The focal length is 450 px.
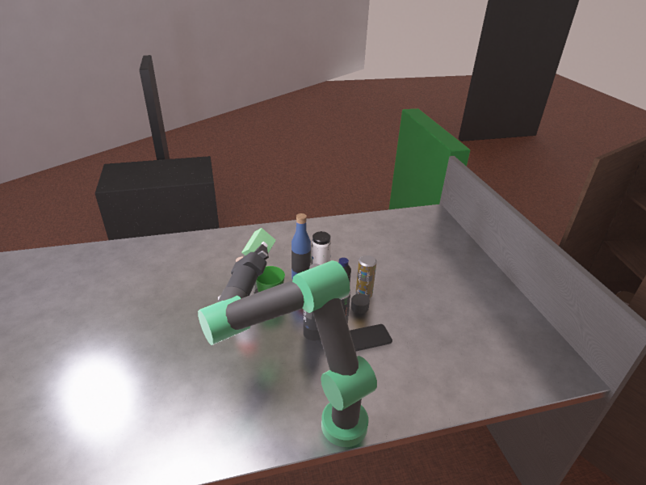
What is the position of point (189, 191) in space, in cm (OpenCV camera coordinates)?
(-66.2, -25.4, 222.7)

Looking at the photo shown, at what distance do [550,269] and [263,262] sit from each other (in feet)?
2.691

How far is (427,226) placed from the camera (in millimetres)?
1716

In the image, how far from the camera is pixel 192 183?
2.214m

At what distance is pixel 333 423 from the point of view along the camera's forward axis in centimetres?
98.7

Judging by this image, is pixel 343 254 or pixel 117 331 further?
pixel 343 254

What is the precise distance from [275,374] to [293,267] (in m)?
0.370

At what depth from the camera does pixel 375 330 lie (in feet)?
4.118

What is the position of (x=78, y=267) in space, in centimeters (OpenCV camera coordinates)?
(-78.9, 8.0, 145.2)

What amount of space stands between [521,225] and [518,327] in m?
0.314

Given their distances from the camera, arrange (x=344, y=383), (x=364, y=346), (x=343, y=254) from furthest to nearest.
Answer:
1. (x=343, y=254)
2. (x=364, y=346)
3. (x=344, y=383)

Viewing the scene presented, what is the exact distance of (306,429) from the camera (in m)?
1.010

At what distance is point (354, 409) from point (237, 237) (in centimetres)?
85.9

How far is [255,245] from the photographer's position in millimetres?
1120

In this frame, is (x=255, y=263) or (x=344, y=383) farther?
(x=255, y=263)

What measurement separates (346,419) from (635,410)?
1.050 metres

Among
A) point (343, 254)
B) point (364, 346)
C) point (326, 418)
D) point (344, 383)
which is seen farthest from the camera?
point (343, 254)

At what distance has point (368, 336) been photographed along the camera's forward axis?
4.050 ft

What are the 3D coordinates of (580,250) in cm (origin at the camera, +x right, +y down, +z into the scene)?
(90.9, 3.0, 158.8)

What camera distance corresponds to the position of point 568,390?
112.1cm

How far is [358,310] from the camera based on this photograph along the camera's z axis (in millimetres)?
1313

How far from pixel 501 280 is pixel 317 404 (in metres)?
0.762

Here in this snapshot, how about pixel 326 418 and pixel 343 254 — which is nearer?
pixel 326 418
